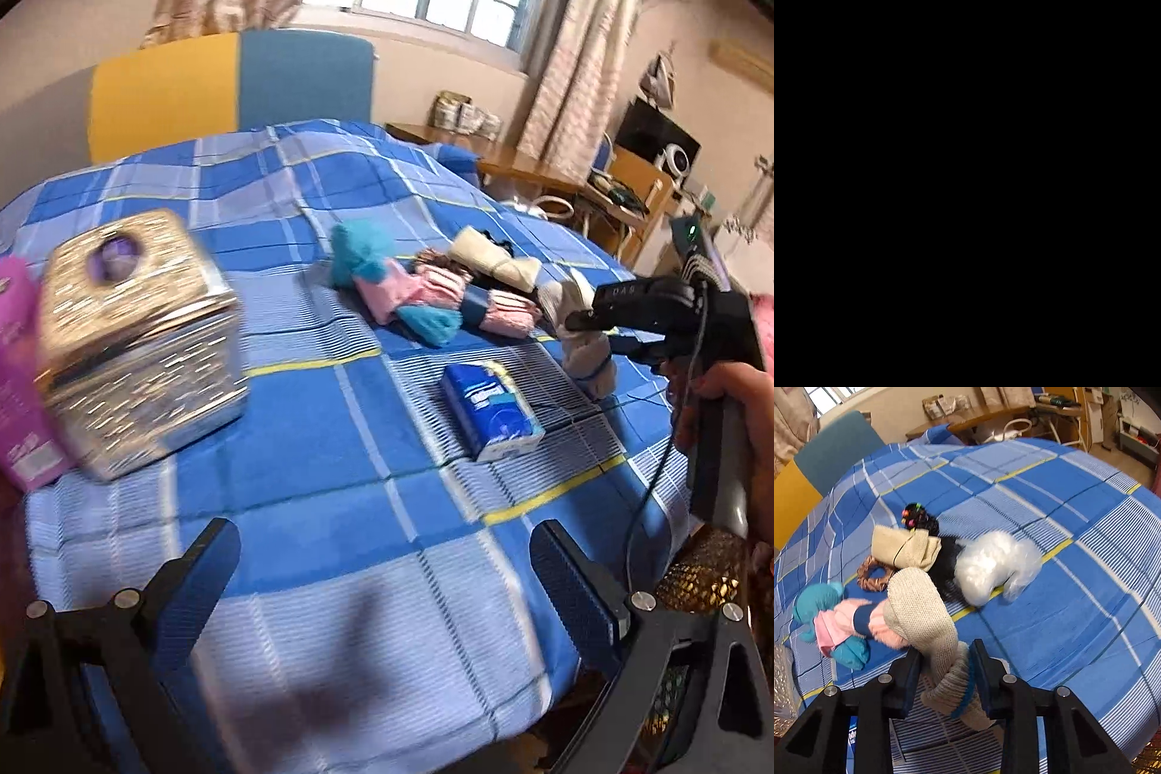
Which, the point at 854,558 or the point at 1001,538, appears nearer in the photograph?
the point at 1001,538

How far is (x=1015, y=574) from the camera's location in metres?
0.153

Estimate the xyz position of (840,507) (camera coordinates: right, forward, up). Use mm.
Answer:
(-335, 381, 209)

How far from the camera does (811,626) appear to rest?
0.568 feet

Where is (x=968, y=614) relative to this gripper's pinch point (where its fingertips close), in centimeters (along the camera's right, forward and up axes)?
(1.5, 5.2, 1.4)

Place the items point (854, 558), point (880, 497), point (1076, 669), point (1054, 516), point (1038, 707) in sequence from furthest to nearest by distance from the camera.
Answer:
point (880, 497), point (854, 558), point (1054, 516), point (1076, 669), point (1038, 707)

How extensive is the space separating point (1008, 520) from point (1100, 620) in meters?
0.159

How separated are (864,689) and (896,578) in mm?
69

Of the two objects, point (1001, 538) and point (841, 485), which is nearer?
point (1001, 538)

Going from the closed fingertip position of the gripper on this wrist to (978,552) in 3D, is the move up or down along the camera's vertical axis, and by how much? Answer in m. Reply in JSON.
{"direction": "up", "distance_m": 0.071}

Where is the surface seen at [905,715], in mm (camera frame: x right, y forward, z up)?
(-24, 57, -56)

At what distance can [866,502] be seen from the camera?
34.4 cm

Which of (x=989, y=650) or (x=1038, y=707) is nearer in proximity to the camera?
(x=1038, y=707)

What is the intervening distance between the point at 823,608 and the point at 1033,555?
0.261m

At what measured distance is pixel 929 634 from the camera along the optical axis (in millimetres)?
98

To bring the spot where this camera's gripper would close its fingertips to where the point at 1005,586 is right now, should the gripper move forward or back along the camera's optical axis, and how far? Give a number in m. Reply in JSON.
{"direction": "forward", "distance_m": 0.034}

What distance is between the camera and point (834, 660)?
0.191m

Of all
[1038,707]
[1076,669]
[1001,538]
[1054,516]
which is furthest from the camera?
[1054,516]

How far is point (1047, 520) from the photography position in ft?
0.678

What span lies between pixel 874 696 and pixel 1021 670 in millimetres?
117

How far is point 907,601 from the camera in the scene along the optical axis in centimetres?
10.2

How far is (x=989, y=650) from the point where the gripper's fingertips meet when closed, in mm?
46

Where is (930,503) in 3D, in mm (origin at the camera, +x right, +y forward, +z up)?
(-61, 292, 135)

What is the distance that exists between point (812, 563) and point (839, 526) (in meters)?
0.172

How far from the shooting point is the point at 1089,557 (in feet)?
0.546

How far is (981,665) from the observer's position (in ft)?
0.288

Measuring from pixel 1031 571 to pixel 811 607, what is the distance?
270 millimetres
